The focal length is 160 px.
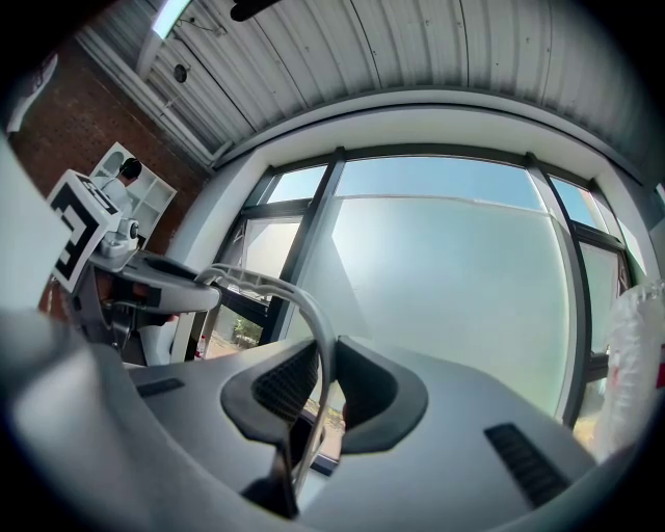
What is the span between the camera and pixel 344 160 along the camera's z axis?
1.26 m

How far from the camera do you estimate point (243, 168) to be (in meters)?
1.34

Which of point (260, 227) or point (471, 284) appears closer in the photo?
point (471, 284)

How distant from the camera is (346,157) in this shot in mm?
1272

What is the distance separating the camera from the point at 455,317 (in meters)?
0.57

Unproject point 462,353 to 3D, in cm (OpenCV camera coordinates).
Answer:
(56.0, 39.5, 49.7)

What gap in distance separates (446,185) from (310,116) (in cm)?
126.1

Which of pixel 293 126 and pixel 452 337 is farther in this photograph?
pixel 293 126

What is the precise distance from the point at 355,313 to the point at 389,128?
1354 millimetres

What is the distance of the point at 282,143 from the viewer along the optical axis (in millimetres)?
1315

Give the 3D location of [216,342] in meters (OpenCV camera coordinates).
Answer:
(-0.947, 0.665, 1.034)

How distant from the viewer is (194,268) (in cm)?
108.2

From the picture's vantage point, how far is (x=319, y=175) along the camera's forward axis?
1.37m

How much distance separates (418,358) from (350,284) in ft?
2.50

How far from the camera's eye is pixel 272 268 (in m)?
1.18

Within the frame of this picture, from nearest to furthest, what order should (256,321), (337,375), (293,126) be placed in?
(337,375)
(256,321)
(293,126)

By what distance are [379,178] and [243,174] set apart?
4.330 ft

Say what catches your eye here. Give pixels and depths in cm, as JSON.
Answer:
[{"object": "handle", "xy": [302, 302], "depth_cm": 10.2}]
